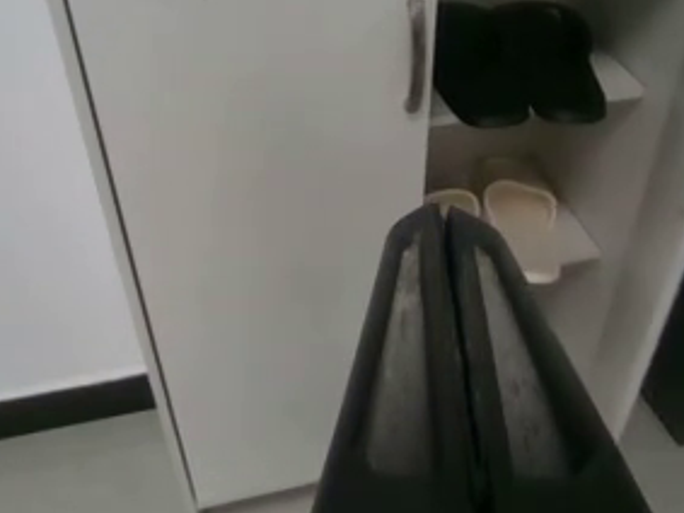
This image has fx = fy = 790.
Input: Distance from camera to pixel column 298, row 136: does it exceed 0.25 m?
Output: Yes.
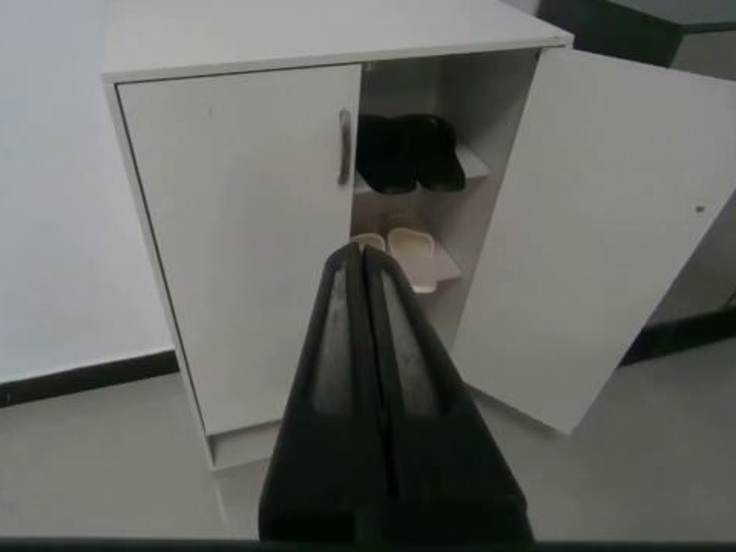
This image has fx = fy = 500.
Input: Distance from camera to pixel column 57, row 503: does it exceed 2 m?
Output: No.
